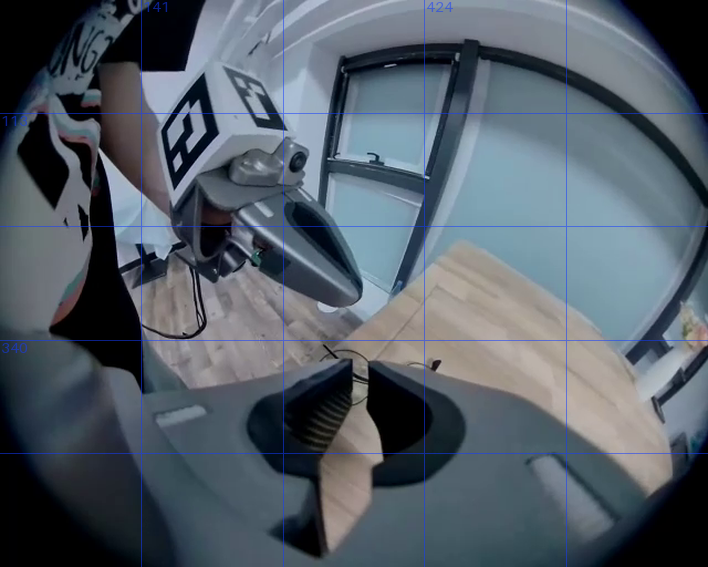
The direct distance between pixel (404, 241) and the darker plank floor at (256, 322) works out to 118.0 centimetres.
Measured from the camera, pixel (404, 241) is 113.9 centimetres away.
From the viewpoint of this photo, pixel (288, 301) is 124.0 centimetres away.
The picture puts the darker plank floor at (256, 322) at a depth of 104.3 centimetres.
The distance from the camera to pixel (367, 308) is 124.5 centimetres.
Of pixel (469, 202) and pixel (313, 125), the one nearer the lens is pixel (469, 202).
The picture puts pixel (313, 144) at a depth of 107.9 centimetres.
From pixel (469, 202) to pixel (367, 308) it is 96.6 centimetres.
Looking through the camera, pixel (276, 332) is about 101.3 centimetres away.
